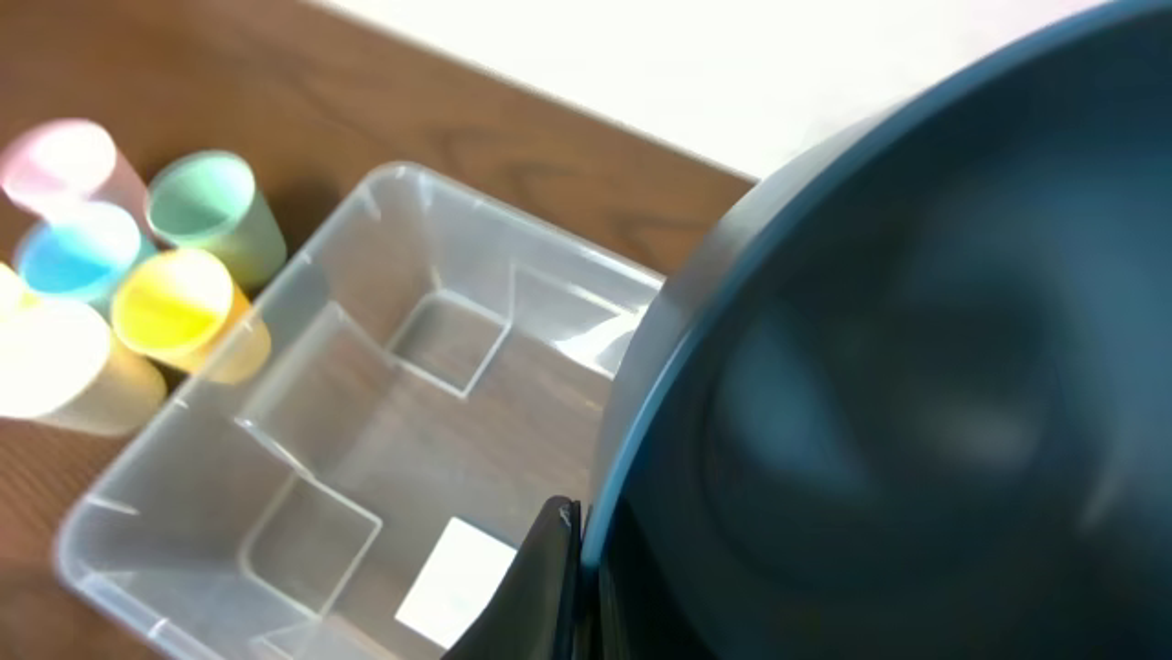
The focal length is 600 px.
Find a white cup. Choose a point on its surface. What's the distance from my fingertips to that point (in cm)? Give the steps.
Where the fingertips would meet: pixel (579, 546), depth ≈ 9.5 cm
White cup: pixel (79, 385), depth ≈ 36.3 cm
Forward = object depth - fingertip depth = 36.3 - 9.5 = 26.8 cm
Right of the fingertips ≈ -30.9 cm
Down from the fingertips ≈ 0.1 cm
Distance = √(forward² + right² + down²) = √(26.8² + (-30.9)² + 0.1²) = 40.9 cm
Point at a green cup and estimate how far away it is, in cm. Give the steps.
Pixel: (209, 213)
Edge pixels: (202, 248), (250, 167)
Size in the image = √((250 - 202)² + (248 - 167)²) = 94 px
True size ≈ 7.1 cm
Distance = focal length × true size / size in the image = 600 × 7.1 / 94 = 45.3 cm
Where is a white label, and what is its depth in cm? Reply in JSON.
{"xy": [469, 560], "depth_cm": 39.7}
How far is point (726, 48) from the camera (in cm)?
43.5
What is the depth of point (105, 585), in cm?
26.9
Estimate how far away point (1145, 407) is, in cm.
13.8
